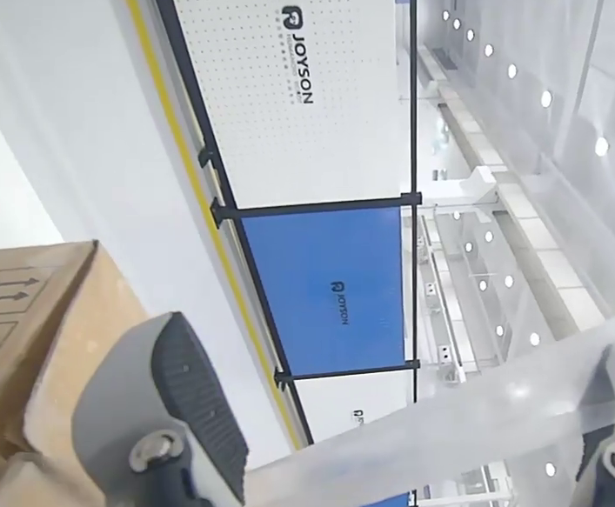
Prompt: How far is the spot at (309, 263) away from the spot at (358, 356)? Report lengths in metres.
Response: 0.94 m.

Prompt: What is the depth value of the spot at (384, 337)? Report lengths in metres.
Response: 3.02 m.

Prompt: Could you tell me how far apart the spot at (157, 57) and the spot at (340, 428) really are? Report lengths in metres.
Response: 3.04 m.

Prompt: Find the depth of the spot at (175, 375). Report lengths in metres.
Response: 0.10 m.

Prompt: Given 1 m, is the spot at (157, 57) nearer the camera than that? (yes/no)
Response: No.

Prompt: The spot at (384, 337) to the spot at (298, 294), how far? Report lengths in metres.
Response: 0.73 m.

